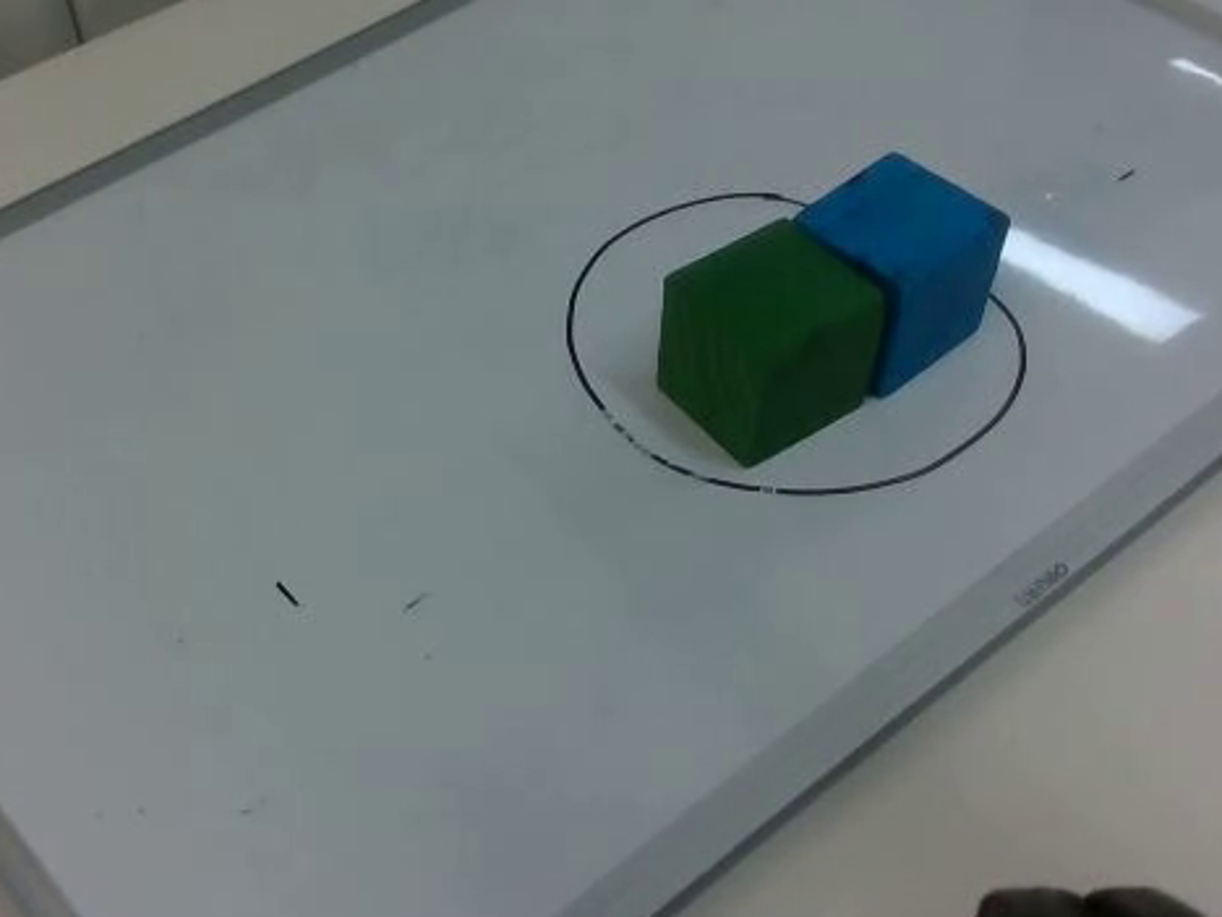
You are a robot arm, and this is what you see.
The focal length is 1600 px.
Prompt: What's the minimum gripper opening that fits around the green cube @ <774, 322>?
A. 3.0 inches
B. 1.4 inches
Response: A

